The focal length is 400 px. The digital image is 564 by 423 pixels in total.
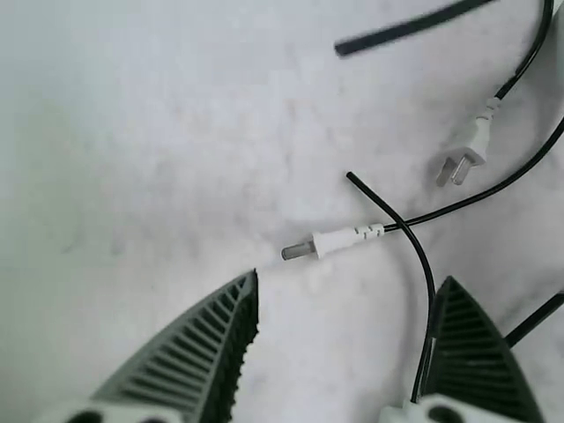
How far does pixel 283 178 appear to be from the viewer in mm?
213

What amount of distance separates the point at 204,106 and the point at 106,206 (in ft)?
0.250

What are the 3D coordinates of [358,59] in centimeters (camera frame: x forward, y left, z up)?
(21.5, -4.1, 8.2)

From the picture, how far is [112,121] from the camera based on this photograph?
221 millimetres

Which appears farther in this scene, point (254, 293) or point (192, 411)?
point (254, 293)

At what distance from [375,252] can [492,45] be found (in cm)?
12.6

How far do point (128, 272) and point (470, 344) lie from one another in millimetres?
175

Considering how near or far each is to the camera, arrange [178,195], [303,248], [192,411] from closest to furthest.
[192,411], [303,248], [178,195]

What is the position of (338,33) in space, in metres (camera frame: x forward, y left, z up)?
(0.217, -0.030, 0.097)

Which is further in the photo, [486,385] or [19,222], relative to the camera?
[19,222]

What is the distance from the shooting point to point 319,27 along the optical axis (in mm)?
218

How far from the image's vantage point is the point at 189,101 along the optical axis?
0.219 m

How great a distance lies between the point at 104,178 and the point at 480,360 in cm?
19.9

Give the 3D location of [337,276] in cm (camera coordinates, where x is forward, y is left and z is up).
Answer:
(20.7, -2.8, -3.3)

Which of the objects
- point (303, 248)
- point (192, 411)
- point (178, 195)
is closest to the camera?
point (192, 411)

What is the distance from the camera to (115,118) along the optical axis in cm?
22.1

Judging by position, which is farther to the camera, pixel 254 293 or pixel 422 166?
pixel 422 166

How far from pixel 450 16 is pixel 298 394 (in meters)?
0.215

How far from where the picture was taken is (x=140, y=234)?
21.5 cm

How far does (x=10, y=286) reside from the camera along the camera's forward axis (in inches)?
8.55

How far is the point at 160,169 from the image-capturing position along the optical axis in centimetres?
21.7

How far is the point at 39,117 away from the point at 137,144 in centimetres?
5.9

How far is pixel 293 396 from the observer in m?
0.204
